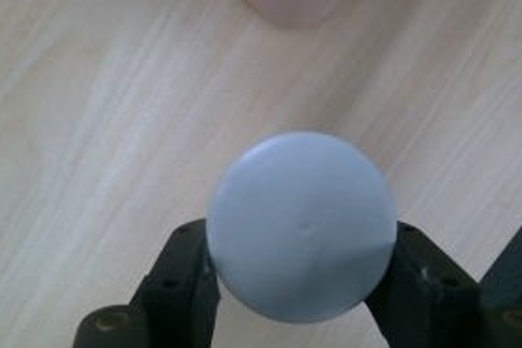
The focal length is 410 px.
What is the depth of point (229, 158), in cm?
21.0
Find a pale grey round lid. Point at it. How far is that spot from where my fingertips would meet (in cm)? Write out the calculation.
Where the fingertips would meet: pixel (289, 251), depth ~ 11.4 cm
Pale grey round lid: pixel (302, 219), depth ~ 8.4 cm
Forward = object depth - fingertip depth = 8.4 - 11.4 = -3.0 cm
Right of the fingertips ~ 0.0 cm
Down from the fingertips ~ -0.8 cm
Total distance = sqrt(forward**2 + right**2 + down**2) = sqrt((-3.0)**2 + 0.0**2 + (-0.8)**2) = 3.1 cm
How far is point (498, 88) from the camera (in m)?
0.219
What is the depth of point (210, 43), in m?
0.200
